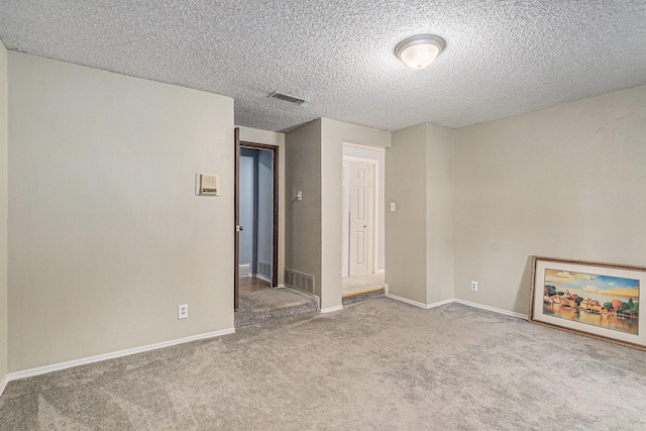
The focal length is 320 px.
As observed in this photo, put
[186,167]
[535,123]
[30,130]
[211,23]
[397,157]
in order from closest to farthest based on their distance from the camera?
[211,23] < [30,130] < [186,167] < [535,123] < [397,157]

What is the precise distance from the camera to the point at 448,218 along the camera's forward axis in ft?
14.8

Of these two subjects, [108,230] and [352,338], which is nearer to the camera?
[108,230]

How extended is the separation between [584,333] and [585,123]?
215 centimetres

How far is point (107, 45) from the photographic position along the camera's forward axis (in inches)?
90.1

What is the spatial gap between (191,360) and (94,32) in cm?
253

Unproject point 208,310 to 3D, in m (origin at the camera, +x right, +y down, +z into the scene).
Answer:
(-1.14, 0.95, 3.19)

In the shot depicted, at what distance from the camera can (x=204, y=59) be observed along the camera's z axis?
2.48 metres

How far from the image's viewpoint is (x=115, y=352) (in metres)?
2.70

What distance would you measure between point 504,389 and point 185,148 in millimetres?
3293

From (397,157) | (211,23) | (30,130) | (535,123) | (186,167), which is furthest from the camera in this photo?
(397,157)

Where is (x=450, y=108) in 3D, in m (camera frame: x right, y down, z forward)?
(1.45, -1.21, 3.62)

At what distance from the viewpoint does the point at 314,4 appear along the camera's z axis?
71.9 inches

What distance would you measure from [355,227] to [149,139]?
12.7ft

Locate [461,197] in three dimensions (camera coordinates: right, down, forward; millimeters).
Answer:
(1940, -254, 4465)

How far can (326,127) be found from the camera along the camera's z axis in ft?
13.3

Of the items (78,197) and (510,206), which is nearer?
(78,197)

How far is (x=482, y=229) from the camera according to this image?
4.21 meters

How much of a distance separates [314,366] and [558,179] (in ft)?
10.7

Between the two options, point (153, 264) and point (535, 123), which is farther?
point (535, 123)

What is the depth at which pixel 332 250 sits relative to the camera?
4137 millimetres

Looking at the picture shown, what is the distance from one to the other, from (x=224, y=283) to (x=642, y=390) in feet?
11.4

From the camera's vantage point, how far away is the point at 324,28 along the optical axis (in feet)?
6.79
